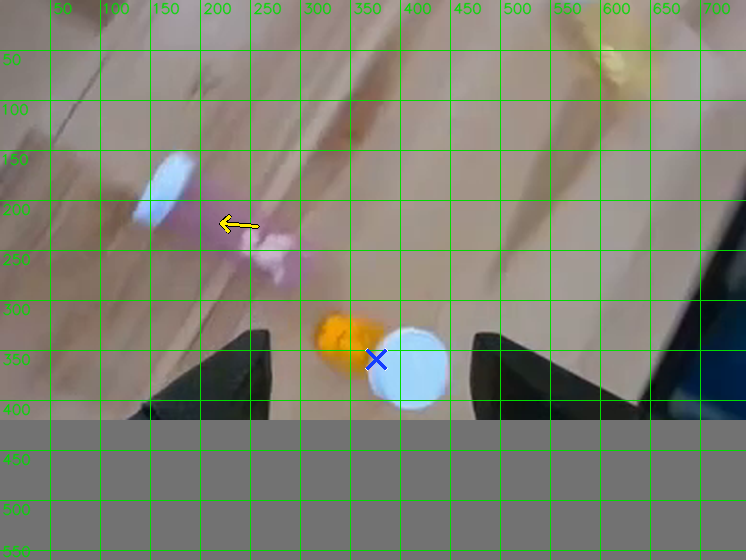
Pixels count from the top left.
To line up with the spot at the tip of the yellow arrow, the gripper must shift left.
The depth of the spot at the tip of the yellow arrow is 23.8 cm.
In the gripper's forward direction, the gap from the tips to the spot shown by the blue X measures 8.1 cm.
